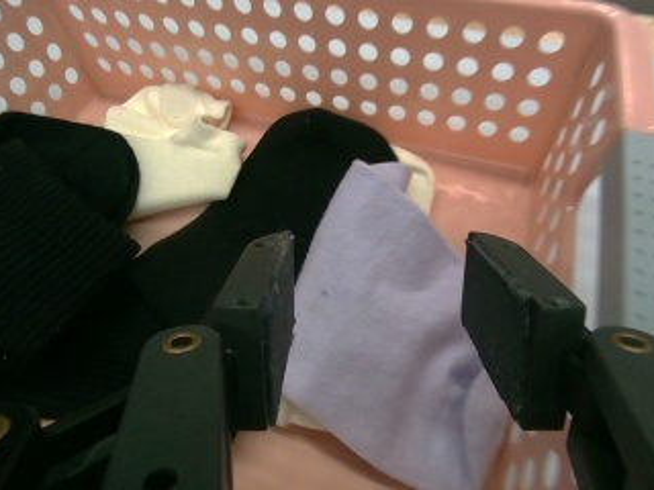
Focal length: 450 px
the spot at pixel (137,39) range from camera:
243mm.
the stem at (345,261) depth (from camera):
No stem in view.
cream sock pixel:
(180,143)
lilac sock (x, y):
(387,315)
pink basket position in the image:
(483,62)
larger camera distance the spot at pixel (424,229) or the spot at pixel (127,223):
The spot at pixel (127,223).
